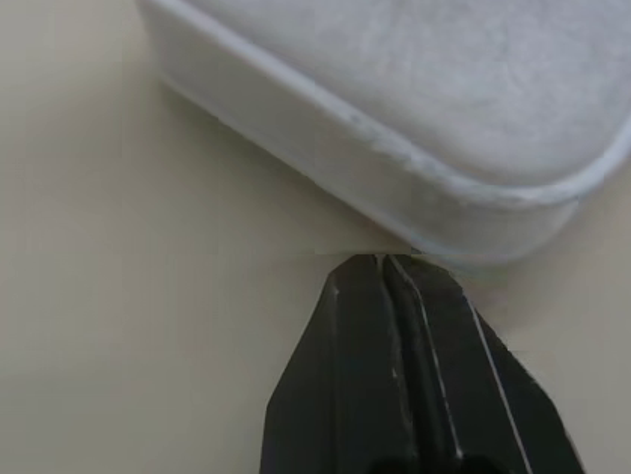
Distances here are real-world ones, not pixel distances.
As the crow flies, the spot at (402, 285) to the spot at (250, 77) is 39 millimeters.
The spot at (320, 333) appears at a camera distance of 73 millimeters.
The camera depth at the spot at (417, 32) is 81 millimeters.
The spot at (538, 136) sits 76 millimeters from the camera.
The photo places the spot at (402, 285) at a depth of 73 millimeters.
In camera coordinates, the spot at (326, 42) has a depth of 79 millimeters.
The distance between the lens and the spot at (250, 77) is 88 millimeters.
